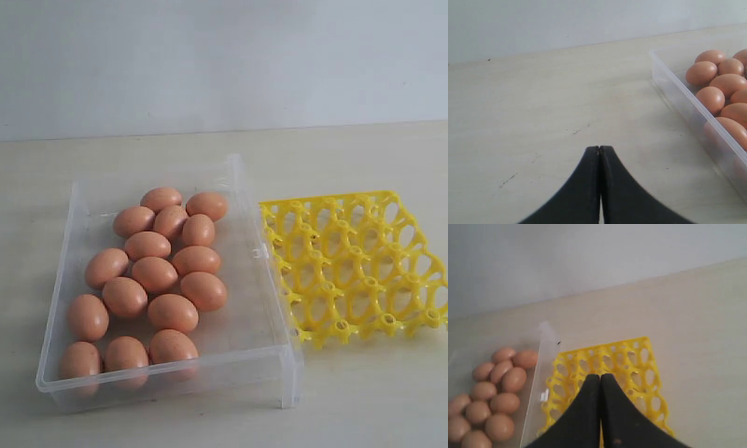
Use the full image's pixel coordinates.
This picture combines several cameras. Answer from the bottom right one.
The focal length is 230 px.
The remaining forward travel before the fingers are even with the eggs at [504, 403] is 242 millimeters.
The yellow tray at [639, 360] lies roughly 310 millimeters from the fingertips.
The left-right offset of the eggs at [504, 403] with respect to the end effector is 164 millimeters left.
The up/down move of the end effector in its own frame that lines it up with the eggs at [504, 403] is 200 millimeters down.
